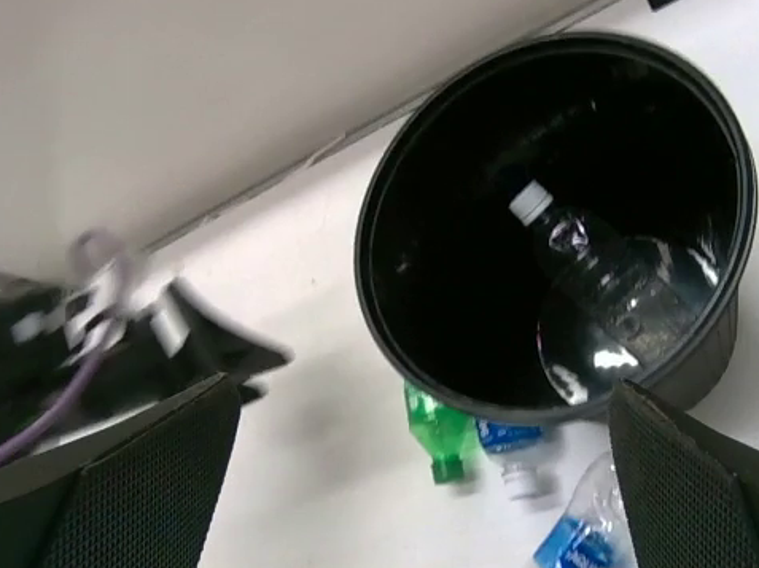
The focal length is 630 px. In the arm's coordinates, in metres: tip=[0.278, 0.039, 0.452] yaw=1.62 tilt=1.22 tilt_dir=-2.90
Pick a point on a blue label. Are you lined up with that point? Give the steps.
Blue label: pixel (576, 554)
Going straight down, the gripper lands at: (687, 471)
Gap right in the picture ≈ -0.082 m
Gap up in the picture ≈ -0.066 m
Picture right, in the arm's axes = (cos(yaw), sin(yaw)) = (cos(1.62), sin(1.62)) = (-0.049, 0.999)
Picture up, in the arm's axes = (-sin(yaw), cos(yaw)) = (-0.999, -0.049)
Move = gap right * picture right + gap up * picture up = -0.082 * (-0.049, 0.999) + (-0.066) * (-0.999, -0.049) = (0.070, -0.079) m
Goal = tip + move = (0.278, 0.039) + (0.070, -0.079) = (0.348, -0.040) m
Length of the move = sqrt(0.070^2 + (-0.079)^2) = 0.106 m
Lined up (within 0.02 m)? 0.106 >= 0.02, so no
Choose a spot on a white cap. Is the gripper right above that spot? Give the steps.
White cap: pixel (533, 198)
Going straight down, the gripper lands at: (687, 471)
Gap right in the picture ≈ -0.074 m
Gap up in the picture ≈ 0.202 m
Picture right, in the arm's axes = (cos(yaw), sin(yaw)) = (cos(1.62), sin(1.62)) = (-0.049, 0.999)
Picture up, in the arm's axes = (-sin(yaw), cos(yaw)) = (-0.999, -0.049)
Move = gap right * picture right + gap up * picture up = -0.074 * (-0.049, 0.999) + 0.202 * (-0.999, -0.049) = (-0.198, -0.084) m
Goal = tip + move = (0.278, 0.039) + (-0.198, -0.084) = (0.080, -0.045) m
Length of the move = sqrt((-0.198)^2 + (-0.084)^2) = 0.215 m
Lined up (within 0.02 m)? 0.215 >= 0.02, so no
